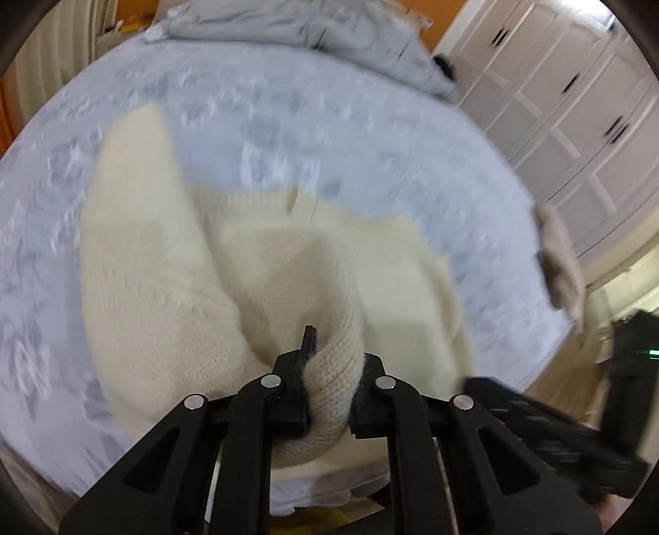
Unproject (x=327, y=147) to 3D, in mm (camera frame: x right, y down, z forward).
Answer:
(-2, -194, 377)

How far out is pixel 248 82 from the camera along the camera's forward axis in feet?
1.41

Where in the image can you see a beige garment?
(560, 263)

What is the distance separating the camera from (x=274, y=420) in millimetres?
64

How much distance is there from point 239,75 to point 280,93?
138 millimetres

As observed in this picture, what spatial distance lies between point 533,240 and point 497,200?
17.1cm

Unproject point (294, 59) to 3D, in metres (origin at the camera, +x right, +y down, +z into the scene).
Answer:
(-0.110, -0.667, 0.602)

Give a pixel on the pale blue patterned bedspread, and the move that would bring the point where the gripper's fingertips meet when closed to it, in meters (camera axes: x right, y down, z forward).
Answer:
(288,123), offset (-0.070, -0.283, 0.251)

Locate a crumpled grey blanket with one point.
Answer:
(329,37)

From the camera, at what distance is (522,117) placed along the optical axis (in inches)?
45.62

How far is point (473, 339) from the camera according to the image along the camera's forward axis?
0.950ft

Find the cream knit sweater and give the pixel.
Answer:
(263, 263)

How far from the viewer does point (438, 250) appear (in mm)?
347

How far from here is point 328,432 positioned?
0.236ft

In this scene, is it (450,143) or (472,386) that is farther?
(450,143)

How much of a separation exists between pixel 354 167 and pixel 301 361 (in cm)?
34.5

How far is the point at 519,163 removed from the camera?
4.216 ft

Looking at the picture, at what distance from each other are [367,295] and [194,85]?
0.53m

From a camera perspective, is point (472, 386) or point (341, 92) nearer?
point (472, 386)

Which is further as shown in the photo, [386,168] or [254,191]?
[386,168]

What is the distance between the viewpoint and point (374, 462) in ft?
0.62
